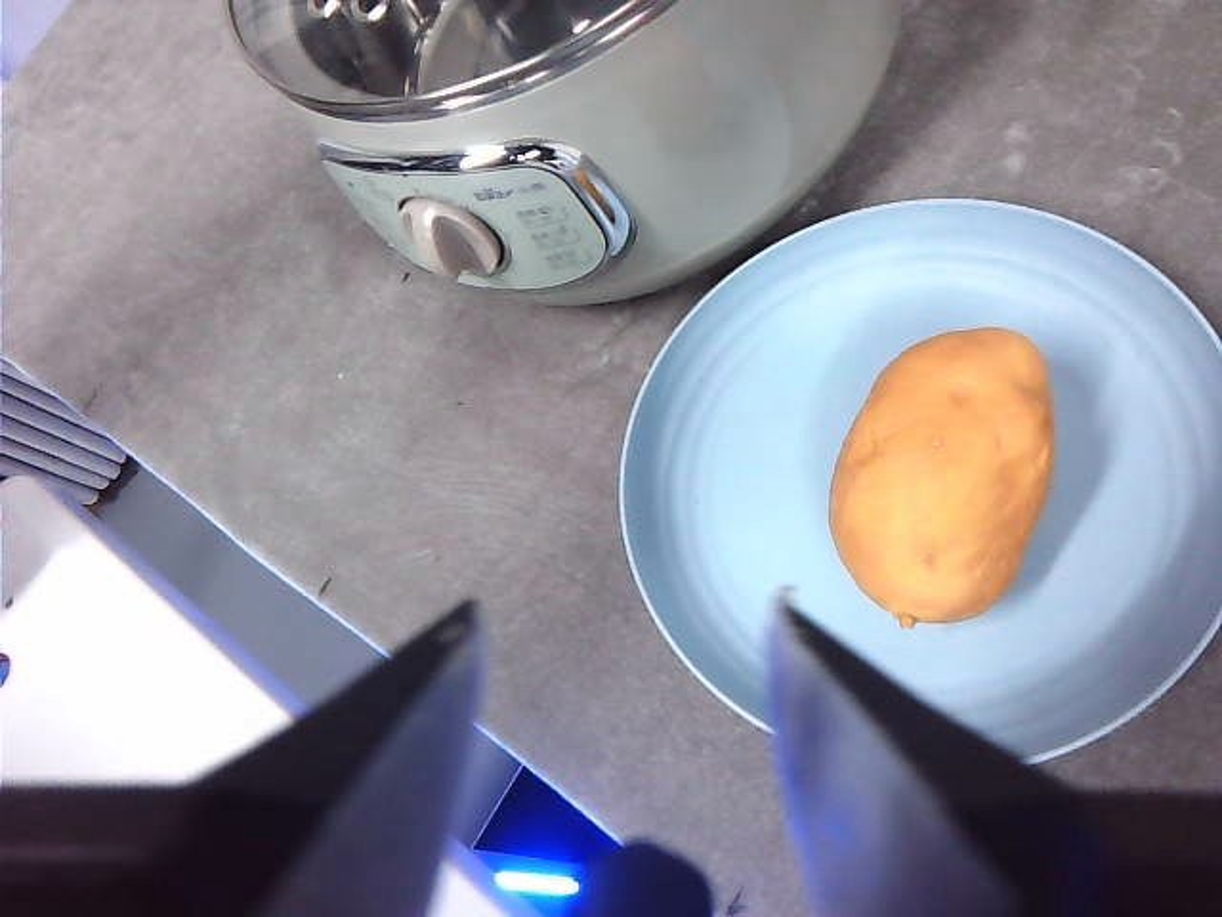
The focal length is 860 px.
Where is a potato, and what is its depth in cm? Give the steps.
Position in the image: (942, 474)
Edges: (889, 612), (1001, 328)
Size in the image = √((1001 - 889)² + (612 - 328)²) = 305 px
Actual size ≈ 9.3 cm
Depth = focal length · actual size / size in the image = 860 · 9.3 / 305 = 26.2 cm
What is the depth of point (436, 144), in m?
0.277
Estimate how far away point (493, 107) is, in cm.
26.3
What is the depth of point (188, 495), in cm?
43.7
